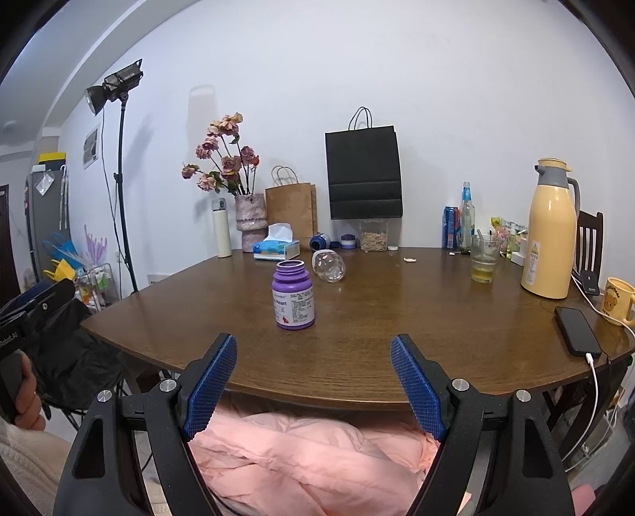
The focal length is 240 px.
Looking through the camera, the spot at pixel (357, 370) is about 26.9 centimeters away.
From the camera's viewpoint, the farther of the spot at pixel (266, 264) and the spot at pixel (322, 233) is the spot at pixel (322, 233).
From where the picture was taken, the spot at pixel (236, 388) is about 25.4 centimeters away.
